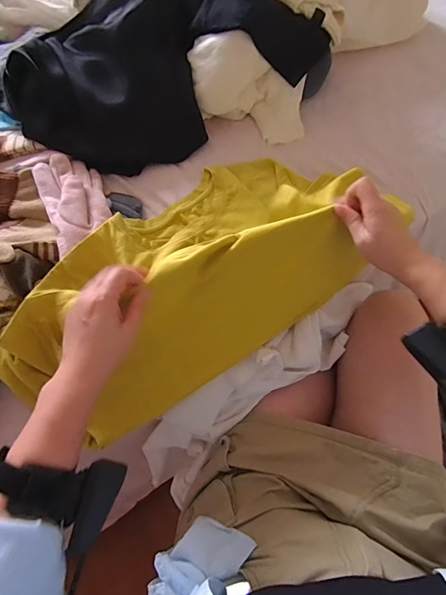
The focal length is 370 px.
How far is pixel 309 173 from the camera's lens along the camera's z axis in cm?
58.8

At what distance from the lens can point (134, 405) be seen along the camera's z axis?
17.98 inches

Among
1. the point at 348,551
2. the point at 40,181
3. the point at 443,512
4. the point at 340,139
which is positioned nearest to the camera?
the point at 348,551

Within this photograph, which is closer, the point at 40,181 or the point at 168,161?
the point at 40,181

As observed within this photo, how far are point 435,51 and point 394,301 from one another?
0.522 meters

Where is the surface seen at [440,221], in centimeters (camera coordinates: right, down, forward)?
(36.5, -12.7, 60.1)

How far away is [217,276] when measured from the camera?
0.489 meters

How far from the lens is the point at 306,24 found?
0.551 m

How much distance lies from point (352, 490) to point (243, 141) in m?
0.537

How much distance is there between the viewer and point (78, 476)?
12.77 inches

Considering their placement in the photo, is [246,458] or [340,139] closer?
[246,458]

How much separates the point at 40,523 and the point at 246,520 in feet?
0.732

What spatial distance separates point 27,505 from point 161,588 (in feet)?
0.572

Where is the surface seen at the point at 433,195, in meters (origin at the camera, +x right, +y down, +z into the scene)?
(0.333, -0.161, 0.565)

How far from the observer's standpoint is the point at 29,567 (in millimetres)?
276

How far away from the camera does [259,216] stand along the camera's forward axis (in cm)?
54.1

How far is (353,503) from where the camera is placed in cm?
41.8

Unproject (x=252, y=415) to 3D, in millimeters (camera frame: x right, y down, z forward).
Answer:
(43, 166, 518)

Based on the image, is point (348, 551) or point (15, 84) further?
point (15, 84)

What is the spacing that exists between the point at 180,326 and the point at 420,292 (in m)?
0.290

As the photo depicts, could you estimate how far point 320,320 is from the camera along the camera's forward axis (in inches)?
20.44

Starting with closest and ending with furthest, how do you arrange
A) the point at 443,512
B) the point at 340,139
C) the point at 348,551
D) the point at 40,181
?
1. the point at 348,551
2. the point at 443,512
3. the point at 40,181
4. the point at 340,139

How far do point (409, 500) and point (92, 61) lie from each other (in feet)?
2.487
